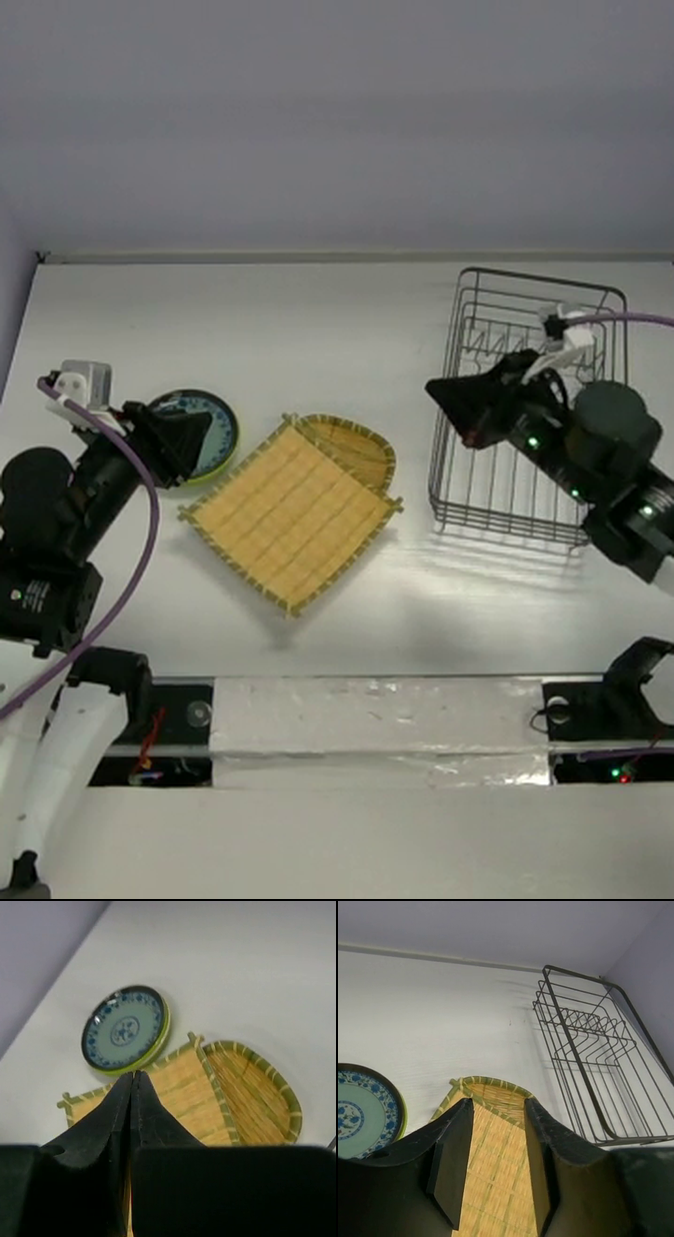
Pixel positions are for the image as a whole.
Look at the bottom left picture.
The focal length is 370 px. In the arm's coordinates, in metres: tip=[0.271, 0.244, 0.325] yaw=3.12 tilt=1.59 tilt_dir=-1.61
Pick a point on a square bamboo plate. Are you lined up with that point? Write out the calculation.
Square bamboo plate: pixel (174, 1091)
Going straight down, the gripper lands at: (299, 1231)
Error right in the picture ≈ -0.096 m
Error up in the picture ≈ 0.158 m
Picture right, in the arm's axes = (cos(yaw), sin(yaw)) = (cos(3.12), sin(3.12)) = (-1.000, 0.022)
Picture up, in the arm's axes = (-sin(yaw), cos(yaw)) = (-0.022, -1.000)
Move = error right × picture right + error up × picture up = -0.096 × (-1.000, 0.022) + 0.158 × (-0.022, -1.000) = (0.093, -0.160) m
New position = tip + move = (0.271, 0.244) + (0.093, -0.160) = (0.364, 0.084) m
Length of the move = √(0.093² + (-0.160)²) = 0.185 m
Lined up (within 0.02 m)? 0.185 ≥ 0.02, so no
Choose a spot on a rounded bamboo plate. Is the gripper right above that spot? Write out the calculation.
Rounded bamboo plate: pixel (252, 1100)
Going straight down, the gripper lands at: (299, 1231)
Error right in the picture ≈ -0.012 m
Error up in the picture ≈ 0.132 m
Picture right, in the arm's axes = (cos(yaw), sin(yaw)) = (cos(3.12), sin(3.12)) = (-1.000, 0.022)
Picture up, in the arm's axes = (-sin(yaw), cos(yaw)) = (-0.022, -1.000)
Move = error right × picture right + error up × picture up = -0.012 × (-1.000, 0.022) + 0.132 × (-0.022, -1.000) = (0.009, -0.132) m
New position = tip + move = (0.271, 0.244) + (0.009, -0.132) = (0.280, 0.112) m
Length of the move = √(0.009² + (-0.132)²) = 0.132 m
Lined up (within 0.02 m)? 0.132 ≥ 0.02, so no
